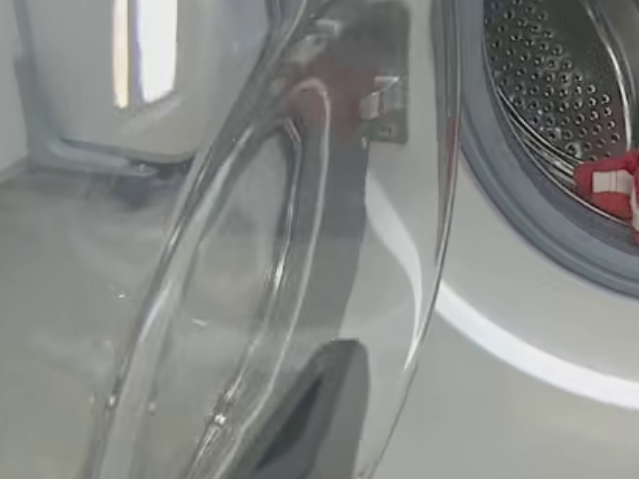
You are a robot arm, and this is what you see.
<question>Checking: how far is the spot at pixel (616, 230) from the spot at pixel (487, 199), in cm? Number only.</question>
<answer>9</answer>
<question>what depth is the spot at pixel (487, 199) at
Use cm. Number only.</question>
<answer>46</answer>
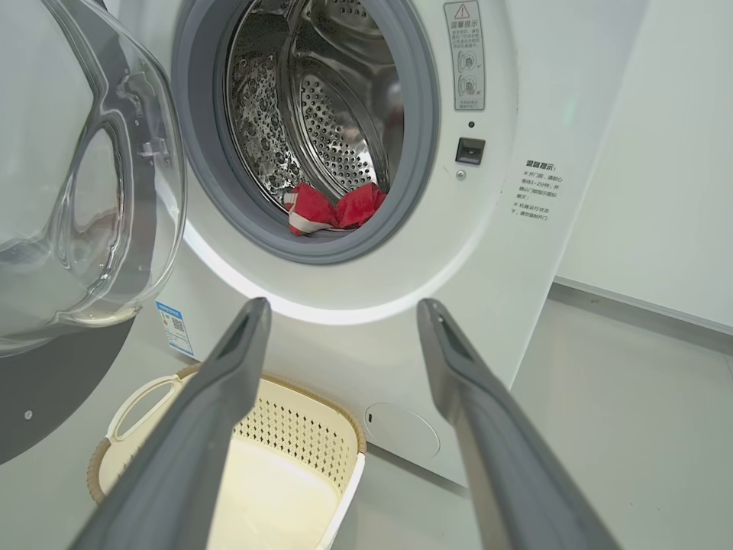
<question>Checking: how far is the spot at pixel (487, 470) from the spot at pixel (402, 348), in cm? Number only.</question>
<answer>37</answer>
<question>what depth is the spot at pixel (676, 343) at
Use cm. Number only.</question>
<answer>86</answer>
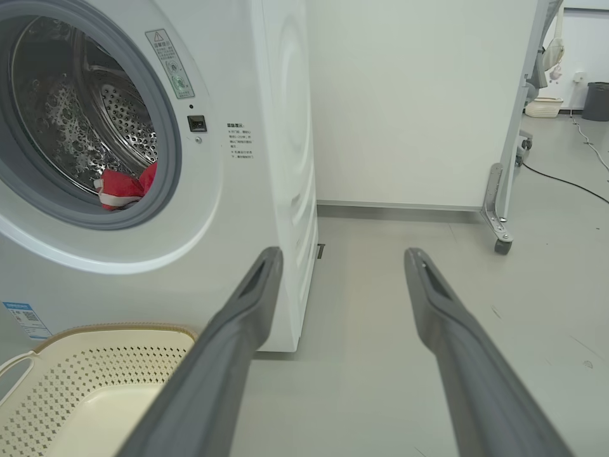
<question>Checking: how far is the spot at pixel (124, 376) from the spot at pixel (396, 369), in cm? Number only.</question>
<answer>49</answer>
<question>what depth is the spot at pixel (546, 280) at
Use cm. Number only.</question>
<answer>75</answer>
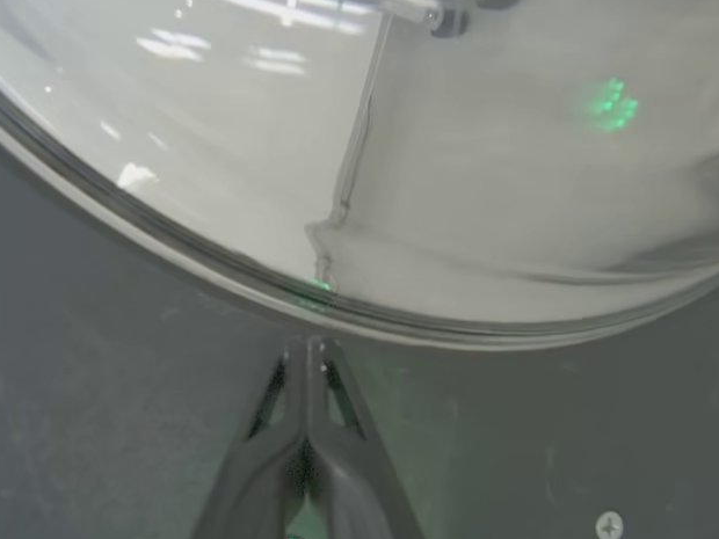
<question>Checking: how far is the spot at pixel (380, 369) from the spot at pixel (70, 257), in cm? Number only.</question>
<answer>6</answer>
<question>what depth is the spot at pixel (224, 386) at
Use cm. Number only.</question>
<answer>9</answer>
